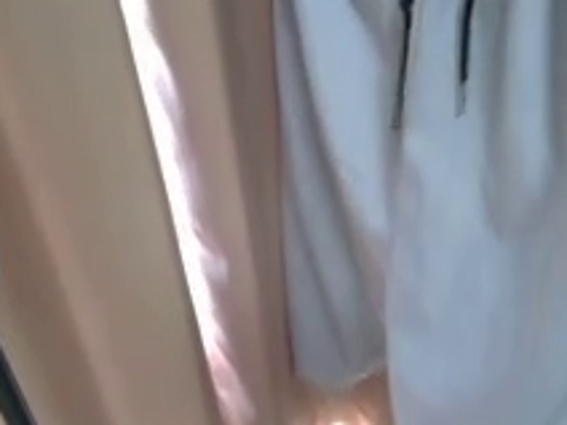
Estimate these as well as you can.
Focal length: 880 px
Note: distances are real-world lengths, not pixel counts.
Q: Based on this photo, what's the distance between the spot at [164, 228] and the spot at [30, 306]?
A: 17cm
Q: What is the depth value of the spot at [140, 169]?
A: 70cm
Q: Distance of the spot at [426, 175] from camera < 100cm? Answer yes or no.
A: yes
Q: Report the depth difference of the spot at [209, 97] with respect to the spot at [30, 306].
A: -16cm
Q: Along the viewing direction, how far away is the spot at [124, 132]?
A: 68cm
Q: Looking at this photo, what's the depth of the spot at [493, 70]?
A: 52cm
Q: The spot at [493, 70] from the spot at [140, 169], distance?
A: 30cm
